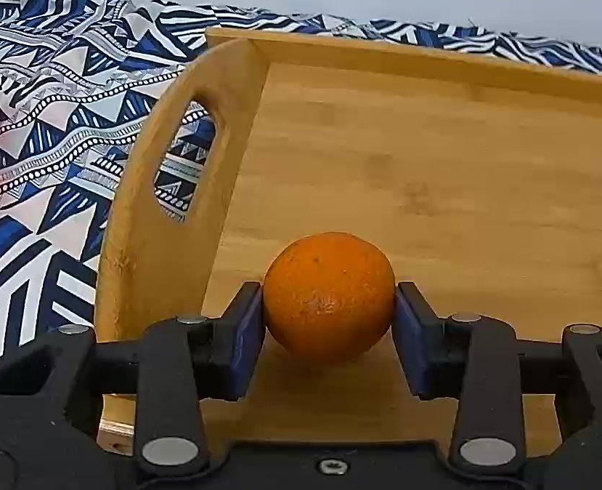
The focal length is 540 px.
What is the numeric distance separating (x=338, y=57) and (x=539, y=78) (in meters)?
0.13

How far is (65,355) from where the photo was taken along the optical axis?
3.49 inches

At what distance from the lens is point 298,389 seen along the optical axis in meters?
0.17

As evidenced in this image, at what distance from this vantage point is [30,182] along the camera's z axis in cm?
25.1

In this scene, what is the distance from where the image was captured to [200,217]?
213 millimetres

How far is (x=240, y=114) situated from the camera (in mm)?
267

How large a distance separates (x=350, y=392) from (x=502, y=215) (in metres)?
0.11

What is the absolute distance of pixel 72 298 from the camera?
20.4 cm

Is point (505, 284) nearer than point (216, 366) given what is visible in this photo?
No

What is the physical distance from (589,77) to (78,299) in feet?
1.06

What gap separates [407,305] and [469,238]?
104 mm

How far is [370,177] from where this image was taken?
0.25m

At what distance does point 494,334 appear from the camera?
99 mm

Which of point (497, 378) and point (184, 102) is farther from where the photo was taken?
point (184, 102)

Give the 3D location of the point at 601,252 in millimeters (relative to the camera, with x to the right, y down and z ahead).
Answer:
(135, 7, 218)

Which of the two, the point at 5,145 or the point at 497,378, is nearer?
the point at 497,378

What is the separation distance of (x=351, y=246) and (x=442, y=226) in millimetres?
93

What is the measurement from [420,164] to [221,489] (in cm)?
21.7

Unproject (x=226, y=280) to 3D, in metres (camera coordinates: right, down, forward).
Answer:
(-0.028, 0.013, 0.202)

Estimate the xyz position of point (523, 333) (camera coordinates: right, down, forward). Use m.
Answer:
(0.082, 0.035, 0.189)

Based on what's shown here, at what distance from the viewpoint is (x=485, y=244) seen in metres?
0.22

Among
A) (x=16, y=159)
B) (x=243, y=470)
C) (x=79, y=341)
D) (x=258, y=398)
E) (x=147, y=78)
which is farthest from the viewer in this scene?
(x=147, y=78)

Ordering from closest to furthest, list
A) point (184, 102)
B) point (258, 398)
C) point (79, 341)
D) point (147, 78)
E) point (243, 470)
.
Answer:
point (243, 470)
point (79, 341)
point (258, 398)
point (184, 102)
point (147, 78)
